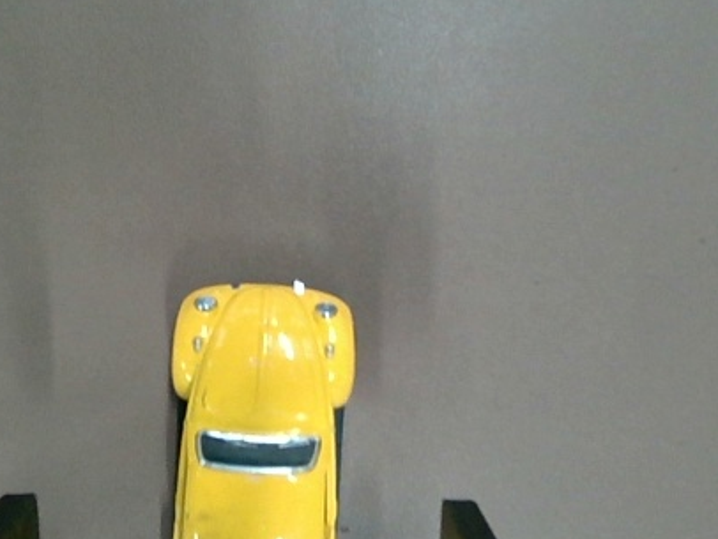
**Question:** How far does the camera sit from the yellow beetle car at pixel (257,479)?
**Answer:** 15.7 centimetres

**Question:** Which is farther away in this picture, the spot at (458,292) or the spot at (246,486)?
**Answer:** the spot at (458,292)

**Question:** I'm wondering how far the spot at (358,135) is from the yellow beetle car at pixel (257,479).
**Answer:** 9.7 centimetres

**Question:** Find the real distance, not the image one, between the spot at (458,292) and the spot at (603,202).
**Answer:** 4.9 centimetres

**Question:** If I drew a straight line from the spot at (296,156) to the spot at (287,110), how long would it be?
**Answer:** 1.3 centimetres

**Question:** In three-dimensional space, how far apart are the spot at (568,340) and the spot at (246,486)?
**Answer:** 10.4 centimetres

